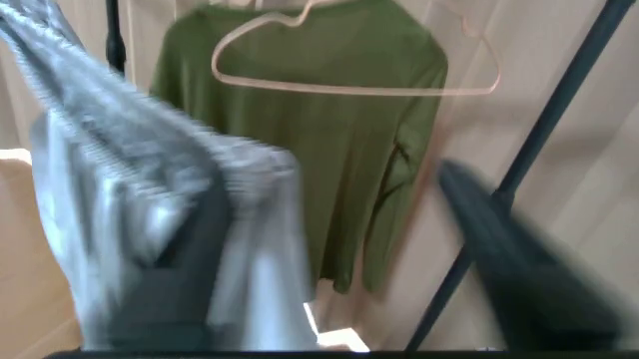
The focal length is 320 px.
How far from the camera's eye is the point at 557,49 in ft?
1.702

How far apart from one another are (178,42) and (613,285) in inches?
37.96

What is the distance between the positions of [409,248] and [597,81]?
48.4cm

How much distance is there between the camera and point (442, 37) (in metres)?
0.555

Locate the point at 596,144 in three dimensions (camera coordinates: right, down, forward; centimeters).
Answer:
(49.3, -6.7, 57.2)

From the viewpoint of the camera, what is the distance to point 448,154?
0.661 metres

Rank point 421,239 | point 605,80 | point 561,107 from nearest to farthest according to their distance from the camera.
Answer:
point 561,107, point 605,80, point 421,239

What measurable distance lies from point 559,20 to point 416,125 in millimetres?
268

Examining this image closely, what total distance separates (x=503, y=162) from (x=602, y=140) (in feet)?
0.517

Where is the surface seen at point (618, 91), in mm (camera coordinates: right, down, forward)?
(488, -148, 525)

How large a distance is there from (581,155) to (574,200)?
0.099 metres

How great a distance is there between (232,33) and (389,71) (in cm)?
27.1

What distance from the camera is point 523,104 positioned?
0.573 meters

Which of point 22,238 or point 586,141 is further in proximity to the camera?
point 22,238

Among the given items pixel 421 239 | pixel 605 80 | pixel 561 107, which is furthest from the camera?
pixel 421 239

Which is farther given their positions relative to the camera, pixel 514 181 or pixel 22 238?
pixel 22 238

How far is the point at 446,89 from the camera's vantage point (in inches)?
23.65

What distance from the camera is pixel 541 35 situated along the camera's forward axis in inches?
20.30

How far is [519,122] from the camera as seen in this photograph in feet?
1.934

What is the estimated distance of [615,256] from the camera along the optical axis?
0.671 meters

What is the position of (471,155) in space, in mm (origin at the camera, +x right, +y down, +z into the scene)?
(304, -52, 646)

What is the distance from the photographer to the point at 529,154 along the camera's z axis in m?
0.383

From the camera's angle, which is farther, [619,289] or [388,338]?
[388,338]
